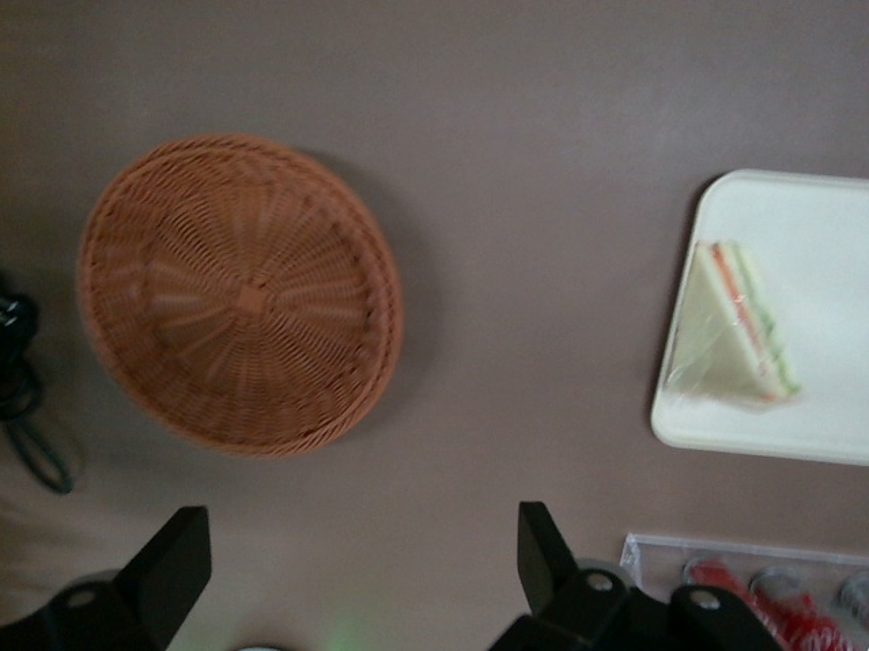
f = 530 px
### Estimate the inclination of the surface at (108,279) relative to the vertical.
About 35°

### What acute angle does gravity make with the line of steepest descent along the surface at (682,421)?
About 89°

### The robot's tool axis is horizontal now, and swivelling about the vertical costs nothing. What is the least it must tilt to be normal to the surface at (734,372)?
About 90°

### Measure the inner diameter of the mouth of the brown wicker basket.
About 272 mm

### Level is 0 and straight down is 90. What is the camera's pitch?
About 73°

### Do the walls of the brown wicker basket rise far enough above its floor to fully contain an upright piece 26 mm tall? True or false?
True

